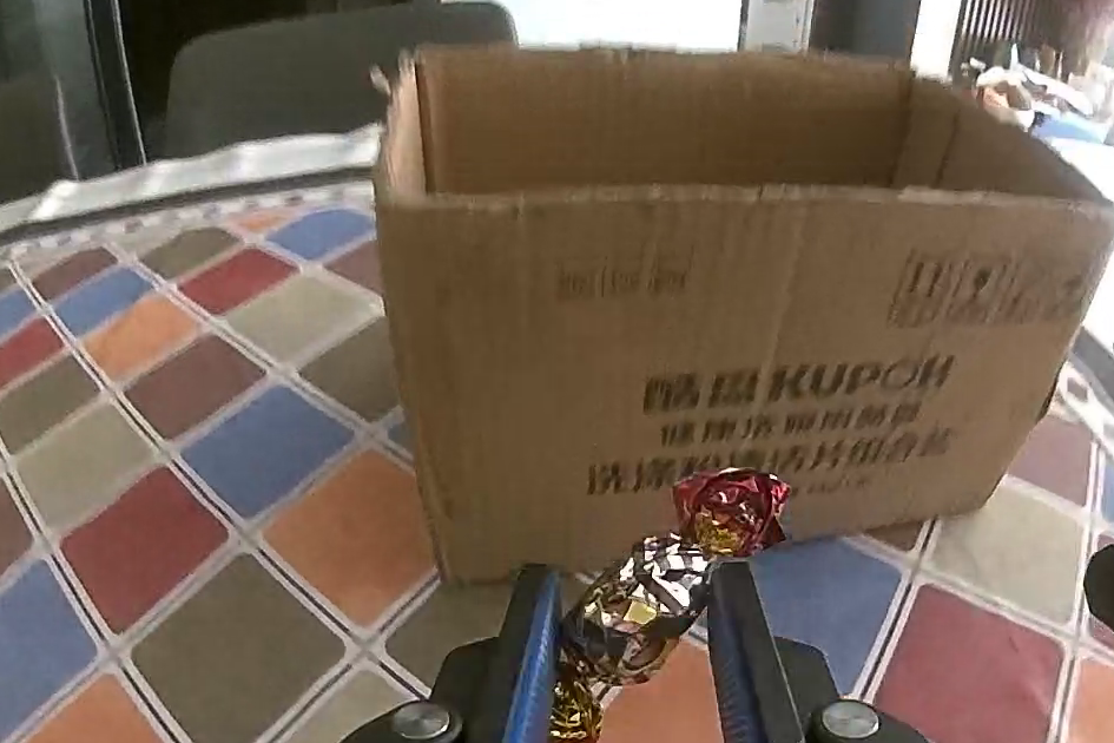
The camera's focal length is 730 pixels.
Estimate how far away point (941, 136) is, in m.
0.291
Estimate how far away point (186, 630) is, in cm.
22.3
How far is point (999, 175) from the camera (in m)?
0.259
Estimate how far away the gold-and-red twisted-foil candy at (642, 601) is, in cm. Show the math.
Real span ~ 1.6 cm
Edge pixels: (606, 569), (681, 635)
Span in the image = sqrt((681 - 606)**2 + (635 - 569)**2) = 100 px
Depth = focal length * real span / span in the image = 730 * 1.6 / 100 = 11.7 cm
